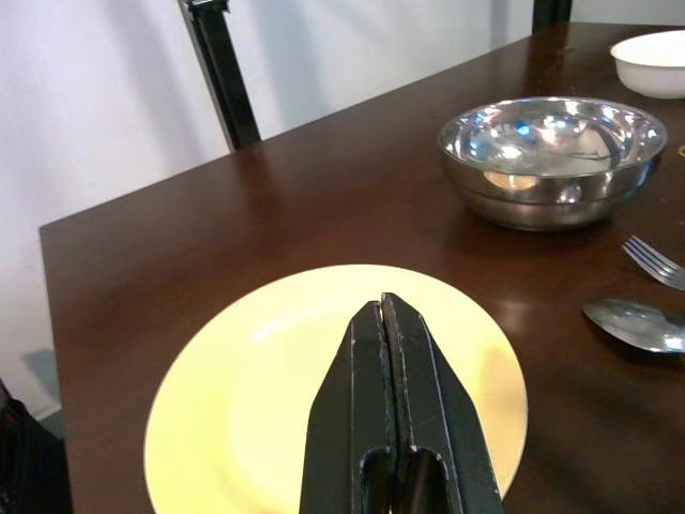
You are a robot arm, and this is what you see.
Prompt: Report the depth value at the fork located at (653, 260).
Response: 295 millimeters

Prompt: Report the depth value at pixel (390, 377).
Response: 79 millimeters

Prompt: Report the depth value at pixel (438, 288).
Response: 290 millimeters

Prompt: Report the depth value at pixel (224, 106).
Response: 702 millimeters

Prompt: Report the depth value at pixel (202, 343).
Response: 280 millimeters

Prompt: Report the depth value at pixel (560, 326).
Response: 267 millimeters

